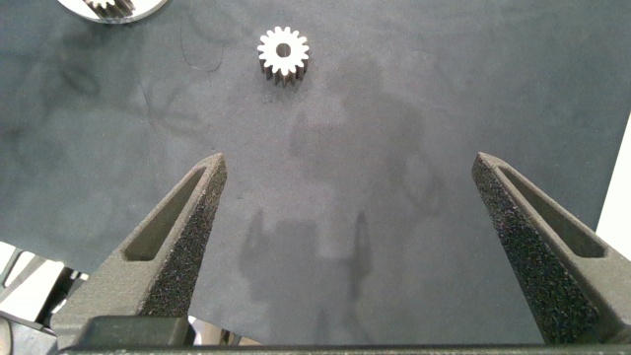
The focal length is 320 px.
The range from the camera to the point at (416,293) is 33 cm.
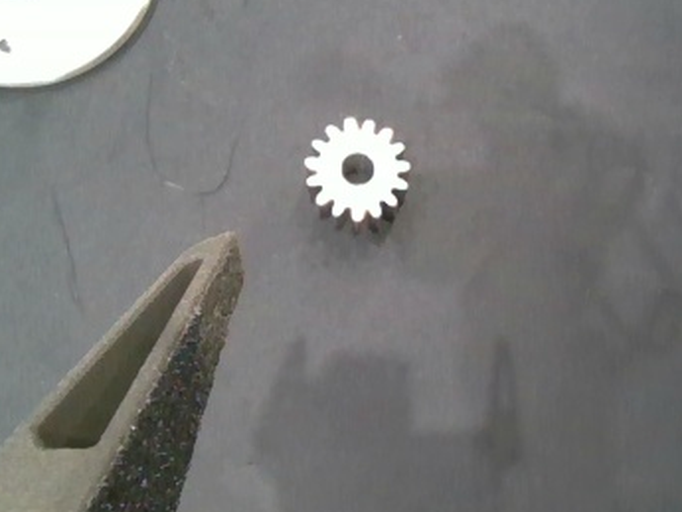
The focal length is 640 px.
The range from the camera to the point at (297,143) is 34 cm.
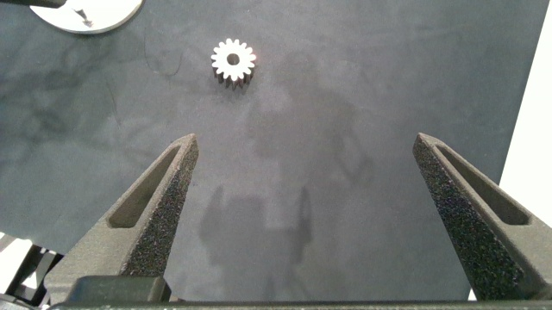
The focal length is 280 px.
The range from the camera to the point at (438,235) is 36 cm.
